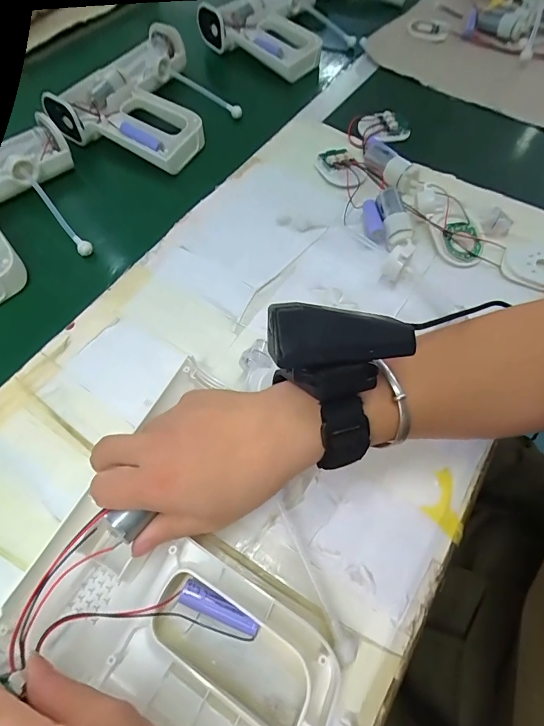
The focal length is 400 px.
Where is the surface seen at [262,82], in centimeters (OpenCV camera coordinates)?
(-1.4, -41.6, 59.7)

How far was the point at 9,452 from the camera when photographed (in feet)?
0.964

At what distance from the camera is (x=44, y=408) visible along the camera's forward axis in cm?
31.1

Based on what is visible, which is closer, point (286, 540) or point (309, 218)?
point (286, 540)

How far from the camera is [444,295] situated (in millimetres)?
371

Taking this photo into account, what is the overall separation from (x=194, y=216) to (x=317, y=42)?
37.0cm

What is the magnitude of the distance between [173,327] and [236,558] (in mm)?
192

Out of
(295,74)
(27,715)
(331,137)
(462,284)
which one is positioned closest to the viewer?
(27,715)

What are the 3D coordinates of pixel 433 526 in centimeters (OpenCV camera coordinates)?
(10.9, 11.1, 27.2)

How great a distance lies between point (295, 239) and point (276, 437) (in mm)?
247

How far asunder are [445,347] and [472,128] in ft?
1.558

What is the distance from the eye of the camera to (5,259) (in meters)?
0.366

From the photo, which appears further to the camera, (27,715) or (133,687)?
(133,687)

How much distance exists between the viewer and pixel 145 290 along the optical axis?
36.3 centimetres

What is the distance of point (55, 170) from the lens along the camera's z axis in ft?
1.494

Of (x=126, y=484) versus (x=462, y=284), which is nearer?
(x=126, y=484)

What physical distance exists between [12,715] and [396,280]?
0.366m

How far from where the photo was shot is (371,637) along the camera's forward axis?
9.54 inches

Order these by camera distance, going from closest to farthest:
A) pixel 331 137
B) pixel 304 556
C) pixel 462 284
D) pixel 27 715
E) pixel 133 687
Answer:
pixel 27 715, pixel 133 687, pixel 304 556, pixel 462 284, pixel 331 137

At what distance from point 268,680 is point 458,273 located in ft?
1.157

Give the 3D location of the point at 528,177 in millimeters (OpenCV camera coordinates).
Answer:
(358, -260, 563)

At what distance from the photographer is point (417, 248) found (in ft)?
1.225

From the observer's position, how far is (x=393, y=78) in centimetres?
55.4
